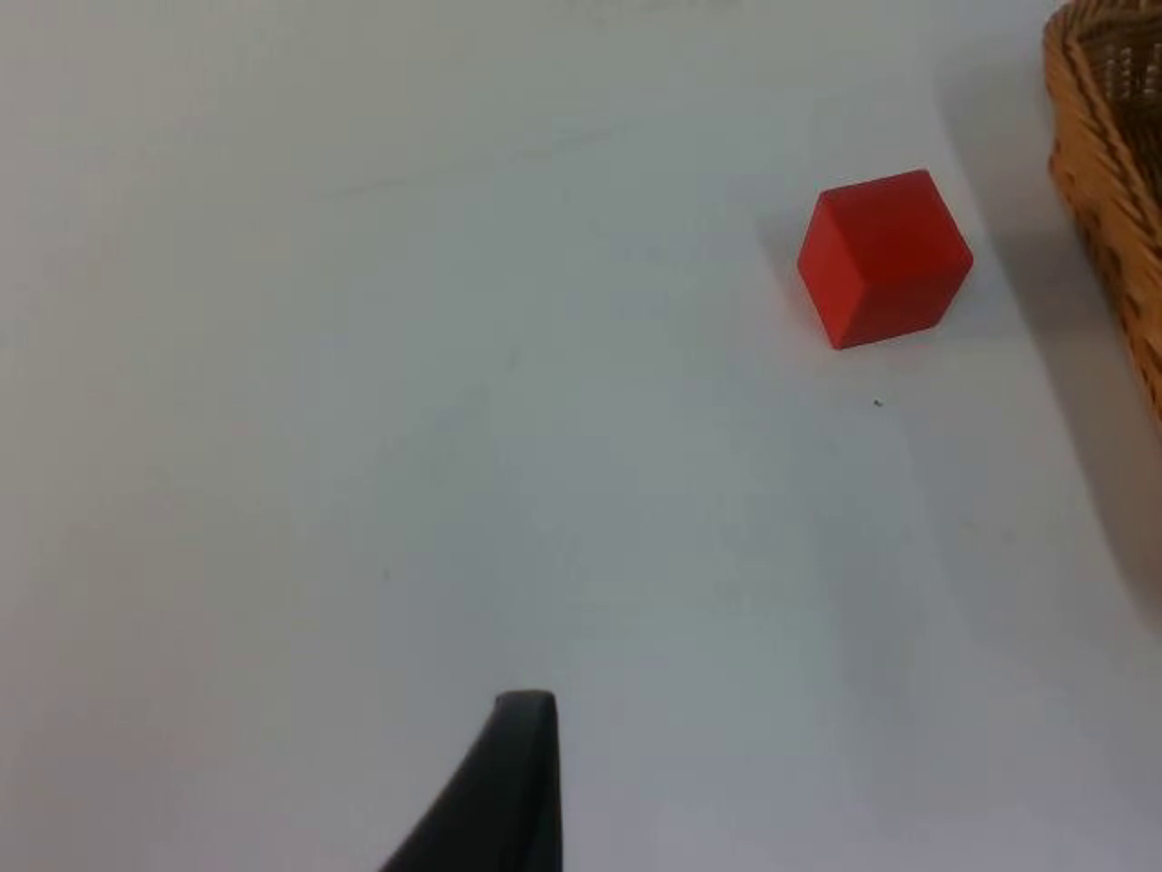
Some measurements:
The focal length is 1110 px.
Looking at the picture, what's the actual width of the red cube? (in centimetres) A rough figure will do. The breadth of the red cube is about 7 cm.
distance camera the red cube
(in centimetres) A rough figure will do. The red cube appears at a camera distance of 44 cm.
